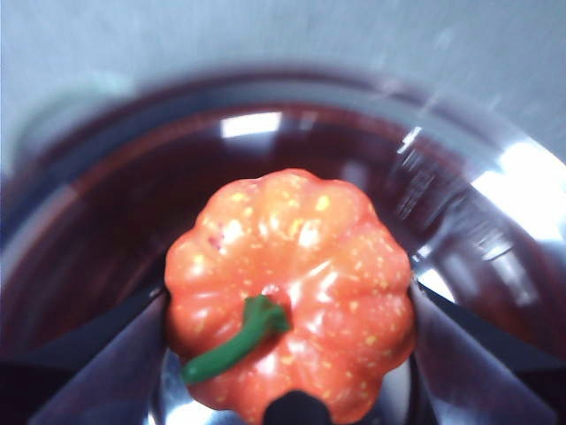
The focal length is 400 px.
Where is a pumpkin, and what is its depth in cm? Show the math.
Location: (301, 256)
Edges: (170, 302), (406, 293)
Size in pixels = sqrt((406 - 170)^2 + (302 - 293)^2) = 236 px
Actual size: about 7.1 cm
Distance from the camera = focal length * actual size / size in pixels = 400 * 7.1 / 236 = 12.0 cm
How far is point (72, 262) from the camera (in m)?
0.18
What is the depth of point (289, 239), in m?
0.12
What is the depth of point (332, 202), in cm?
12.2
